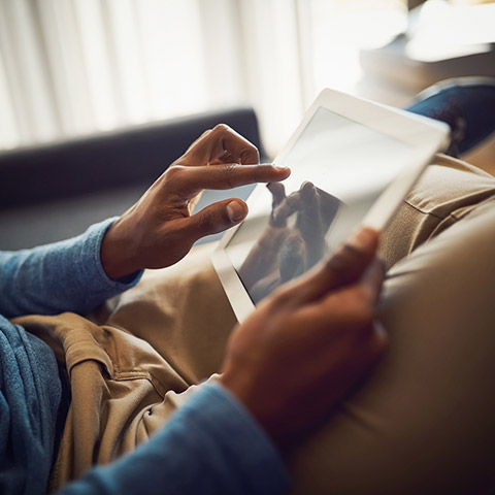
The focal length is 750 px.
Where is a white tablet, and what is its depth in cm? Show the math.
Position in the image: (324, 191)
Endpoints: (225, 288), (408, 112)
Span in the image = √((408 − 225)² + (288 − 112)²) = 254 px
True span ≈ 20.0 cm
Distance from the camera = focal length × true span / span in the image = 750 × 20.0 / 254 = 59.1 cm
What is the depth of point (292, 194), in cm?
62.0
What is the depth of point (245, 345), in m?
0.454
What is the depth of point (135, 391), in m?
0.604
